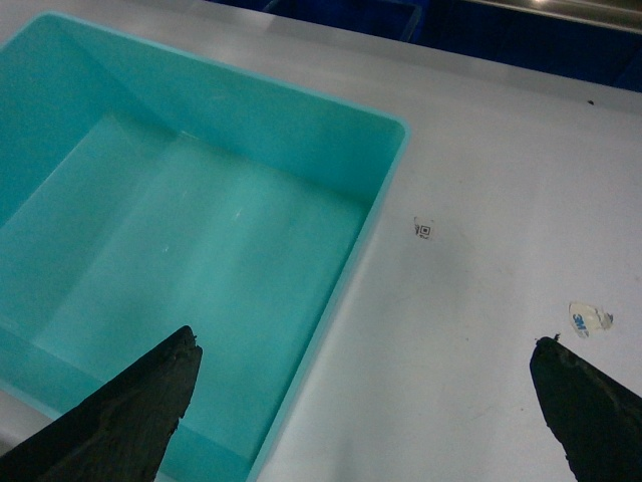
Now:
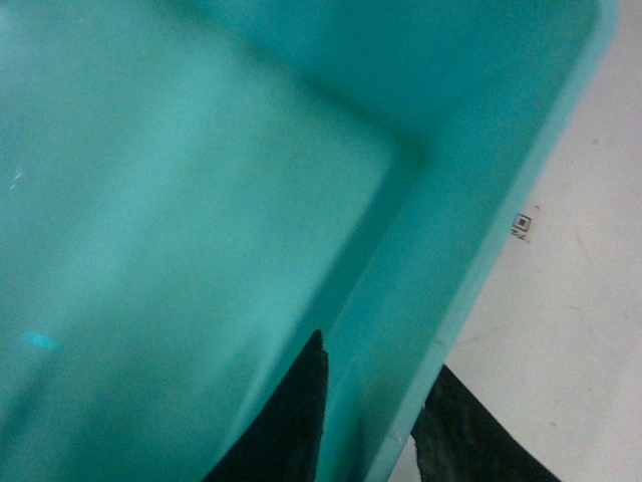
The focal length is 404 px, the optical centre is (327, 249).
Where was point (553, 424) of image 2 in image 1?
[467, 338]
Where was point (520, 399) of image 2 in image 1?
[443, 327]
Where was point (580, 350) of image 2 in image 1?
[476, 294]
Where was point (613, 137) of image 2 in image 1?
[470, 176]
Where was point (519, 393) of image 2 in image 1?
[442, 324]
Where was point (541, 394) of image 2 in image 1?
[456, 322]
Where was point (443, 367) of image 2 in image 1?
on the gripper
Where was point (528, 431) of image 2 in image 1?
[452, 345]
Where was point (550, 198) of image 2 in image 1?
[439, 215]
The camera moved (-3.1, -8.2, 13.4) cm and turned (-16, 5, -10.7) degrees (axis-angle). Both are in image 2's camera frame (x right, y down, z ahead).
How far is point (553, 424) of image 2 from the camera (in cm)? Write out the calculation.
Same point in image 1: (467, 338)
Lens distortion: small
Without the rotation = (467, 338) rotated by (16, -5, 10.7) degrees = (418, 243)
Shift in y = 243 - 424 = -181 px
Pixels from centre = 243 - 249 = -6 px
Depth = (focal length * move down - pixels from centre * move ahead) / shift = (404 * (-8.2) - (-6) * 13.4) / (-181) = (-3312.8 - (-80.4)) / (-181) = -3232.4 / (-181) = 17.9 cm
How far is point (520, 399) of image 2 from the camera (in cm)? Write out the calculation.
Same point in image 1: (443, 327)
Lens distortion: small
Without the rotation = (443, 327) rotated by (16, -5, 10.7) degrees = (398, 229)
Shift in y = 229 - 399 = -170 px
Pixels from centre = 229 - 249 = -20 px
Depth = (focal length * move down - pixels from centre * move ahead) / shift = (404 * (-8.2) - (-20) * 13.4) / (-170) = (-3312.8 - (-268)) / (-170) = -3044.8 / (-170) = 17.9 cm
